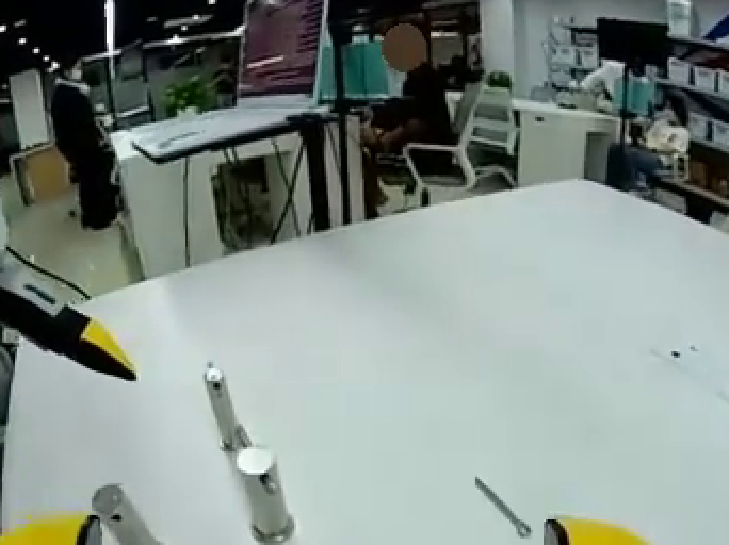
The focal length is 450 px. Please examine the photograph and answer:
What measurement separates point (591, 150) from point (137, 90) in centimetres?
455.3

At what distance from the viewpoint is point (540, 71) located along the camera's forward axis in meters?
5.077

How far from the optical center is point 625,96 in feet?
9.860

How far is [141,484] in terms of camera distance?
254 mm

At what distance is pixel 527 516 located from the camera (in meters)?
0.235

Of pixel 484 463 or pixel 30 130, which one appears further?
pixel 30 130

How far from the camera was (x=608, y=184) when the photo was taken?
340.6cm

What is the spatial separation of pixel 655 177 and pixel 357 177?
8.863 ft

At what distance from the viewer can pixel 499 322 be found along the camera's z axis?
1.444 ft

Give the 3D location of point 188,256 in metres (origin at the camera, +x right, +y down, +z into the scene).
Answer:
(-0.787, -0.084, 1.936)

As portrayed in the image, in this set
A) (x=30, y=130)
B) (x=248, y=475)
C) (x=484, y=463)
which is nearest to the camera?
(x=248, y=475)

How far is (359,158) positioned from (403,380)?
81.61 inches

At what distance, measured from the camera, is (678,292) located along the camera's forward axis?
1.635 feet

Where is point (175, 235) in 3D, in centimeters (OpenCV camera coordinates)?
(-87.0, -19.0, 198.1)

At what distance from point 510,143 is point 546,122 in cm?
35.5

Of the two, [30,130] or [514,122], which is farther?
[30,130]

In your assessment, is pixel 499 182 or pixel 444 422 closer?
pixel 444 422

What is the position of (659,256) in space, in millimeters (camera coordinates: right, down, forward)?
(468, -39, 605)

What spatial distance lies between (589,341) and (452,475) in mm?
223

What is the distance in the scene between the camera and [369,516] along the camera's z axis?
0.792 feet

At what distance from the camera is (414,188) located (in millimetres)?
2198

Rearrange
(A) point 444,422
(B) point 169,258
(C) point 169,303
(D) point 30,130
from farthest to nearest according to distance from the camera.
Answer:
1. (D) point 30,130
2. (B) point 169,258
3. (C) point 169,303
4. (A) point 444,422

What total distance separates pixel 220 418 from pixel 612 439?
0.937ft
